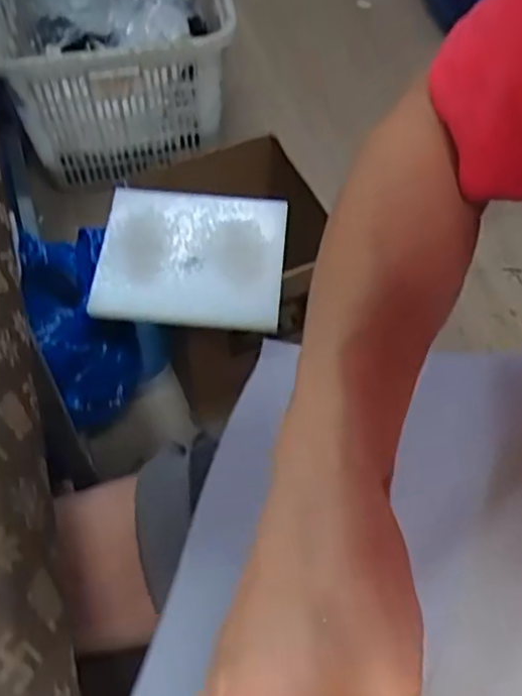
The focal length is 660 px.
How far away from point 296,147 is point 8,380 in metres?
1.466

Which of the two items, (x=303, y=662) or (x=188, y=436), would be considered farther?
(x=188, y=436)

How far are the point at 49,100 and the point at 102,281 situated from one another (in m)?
0.537

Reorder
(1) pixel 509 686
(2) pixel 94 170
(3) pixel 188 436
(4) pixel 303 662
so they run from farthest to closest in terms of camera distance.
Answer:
(2) pixel 94 170 → (3) pixel 188 436 → (1) pixel 509 686 → (4) pixel 303 662

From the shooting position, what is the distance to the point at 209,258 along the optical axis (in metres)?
0.844

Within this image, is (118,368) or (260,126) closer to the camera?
(118,368)

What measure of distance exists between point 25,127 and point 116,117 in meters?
0.167

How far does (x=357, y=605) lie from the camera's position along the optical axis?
207 millimetres

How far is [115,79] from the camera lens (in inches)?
45.21

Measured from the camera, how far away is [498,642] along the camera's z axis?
0.269 metres

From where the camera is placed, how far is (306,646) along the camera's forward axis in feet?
0.651

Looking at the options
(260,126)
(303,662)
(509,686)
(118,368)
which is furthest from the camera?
(260,126)

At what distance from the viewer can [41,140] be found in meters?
1.230

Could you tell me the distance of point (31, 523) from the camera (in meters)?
0.309

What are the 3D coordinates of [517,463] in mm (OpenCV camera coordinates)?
(134, 61, 350)

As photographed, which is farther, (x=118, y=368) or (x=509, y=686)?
(x=118, y=368)

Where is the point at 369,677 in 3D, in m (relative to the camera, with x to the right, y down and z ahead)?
(0.033, 0.101, 0.202)

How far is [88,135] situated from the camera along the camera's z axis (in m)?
1.260

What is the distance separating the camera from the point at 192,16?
1.369 m

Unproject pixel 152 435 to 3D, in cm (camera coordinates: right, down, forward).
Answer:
(-18.3, 14.8, 110.7)

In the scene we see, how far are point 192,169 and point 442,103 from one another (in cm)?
70.8

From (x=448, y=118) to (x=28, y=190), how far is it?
1.112 metres

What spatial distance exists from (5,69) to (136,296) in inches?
22.13
